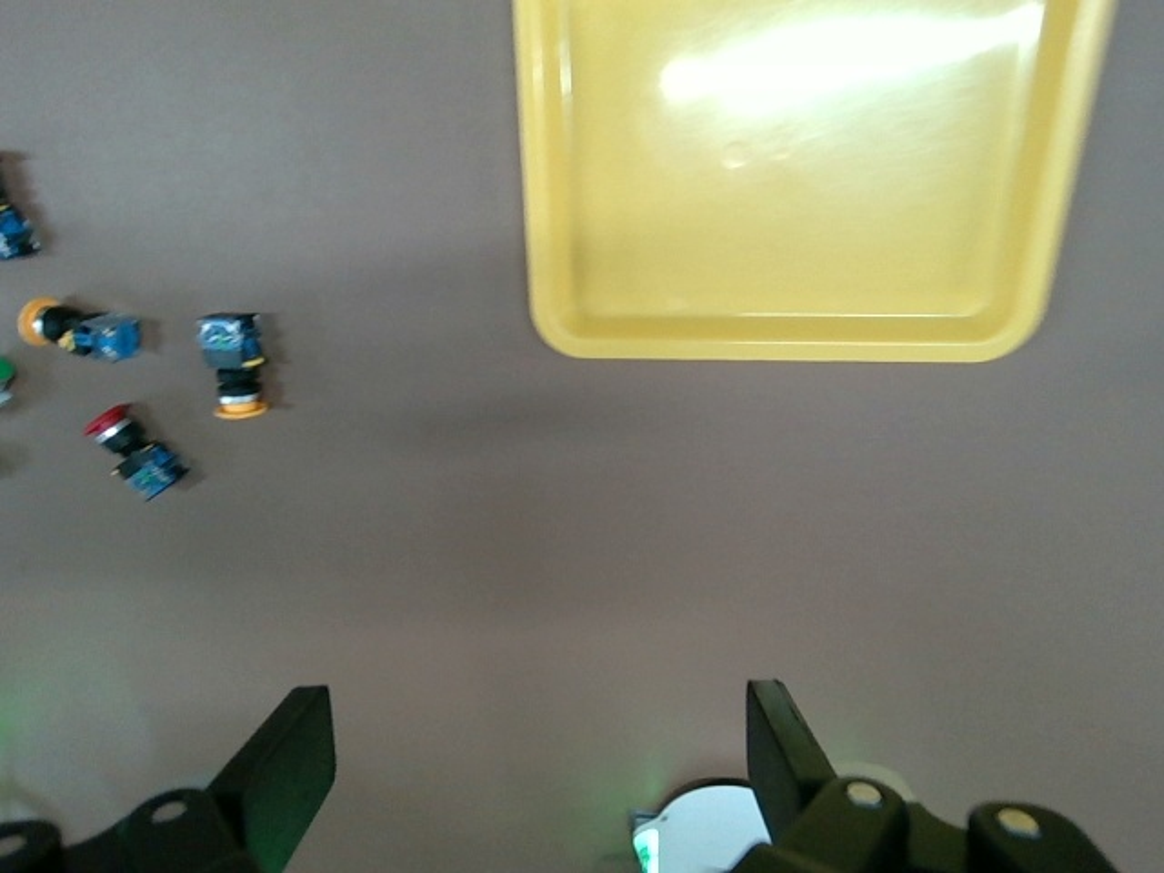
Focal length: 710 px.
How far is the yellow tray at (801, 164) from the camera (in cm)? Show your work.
True size ≈ 33.5 cm
Edges: (522, 180), (1073, 180)
Apparent size = 1073 − 522 = 551 px
Depth = focal length × true size / apparent size = 710 × 33.5 / 551 = 43.2 cm
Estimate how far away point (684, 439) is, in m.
0.54
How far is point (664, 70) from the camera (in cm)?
44.4
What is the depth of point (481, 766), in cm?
69.9
